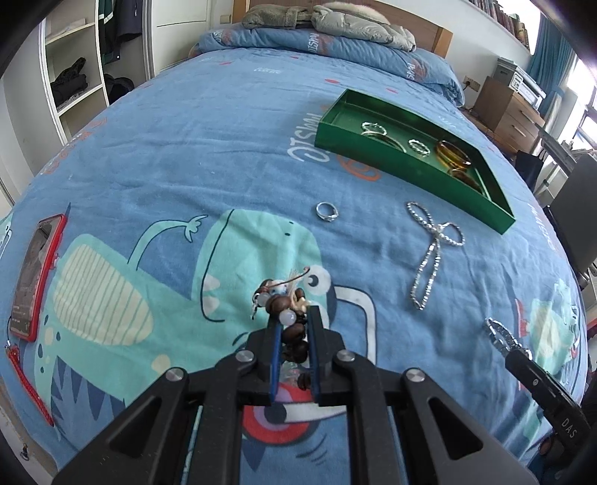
Camera distance of the surface at x=343, y=266? (in cm)
Answer:
17.8
between the surface at x=276, y=442 and the surface at x=309, y=239 which is further from camera
Answer:
surface at x=309, y=239
In this photo, does the surface at x=331, y=294 lie less than 20 cm from the point the shot was taken from? (Y/N)
Answer:
Y.
I want to know how far the surface at x=309, y=239 is from the surface at x=488, y=234. (in cm)
Answer:
24.8
